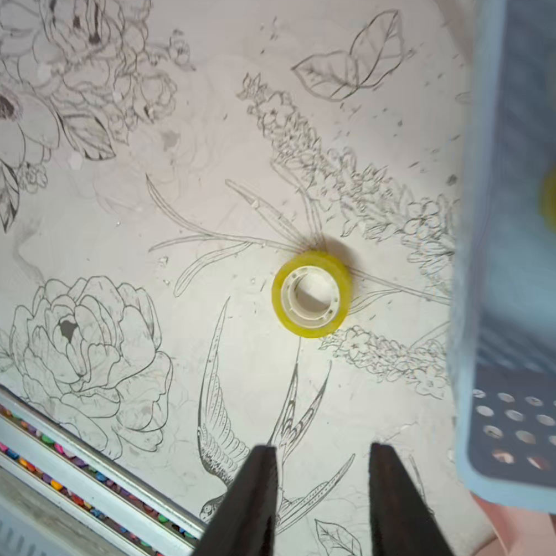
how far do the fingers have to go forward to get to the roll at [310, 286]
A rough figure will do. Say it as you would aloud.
Fourteen centimetres.

